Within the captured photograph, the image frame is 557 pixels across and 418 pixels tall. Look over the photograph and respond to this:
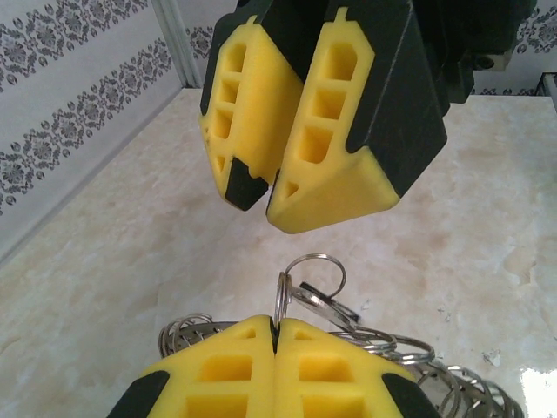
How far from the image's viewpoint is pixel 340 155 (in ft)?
0.292

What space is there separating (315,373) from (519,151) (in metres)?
0.524

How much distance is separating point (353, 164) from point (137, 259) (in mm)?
416

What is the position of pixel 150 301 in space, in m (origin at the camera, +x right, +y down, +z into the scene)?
(-0.141, 0.104, 0.397)

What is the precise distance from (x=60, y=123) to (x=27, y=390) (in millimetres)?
418

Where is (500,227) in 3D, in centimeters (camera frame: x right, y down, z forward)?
(25.9, 1.8, 38.5)

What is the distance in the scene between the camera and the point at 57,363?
361 millimetres

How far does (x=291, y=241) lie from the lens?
424 mm

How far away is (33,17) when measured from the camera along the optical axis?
0.515m

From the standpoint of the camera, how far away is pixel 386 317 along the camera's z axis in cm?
33.6

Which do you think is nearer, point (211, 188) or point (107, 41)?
point (211, 188)

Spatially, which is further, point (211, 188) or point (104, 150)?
point (104, 150)

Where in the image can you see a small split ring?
(278, 300)

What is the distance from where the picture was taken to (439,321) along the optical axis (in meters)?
0.324

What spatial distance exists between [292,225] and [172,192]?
0.450 m

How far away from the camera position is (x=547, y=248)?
14.05 inches

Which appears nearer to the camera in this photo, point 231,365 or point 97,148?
point 231,365

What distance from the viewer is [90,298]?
1.360ft
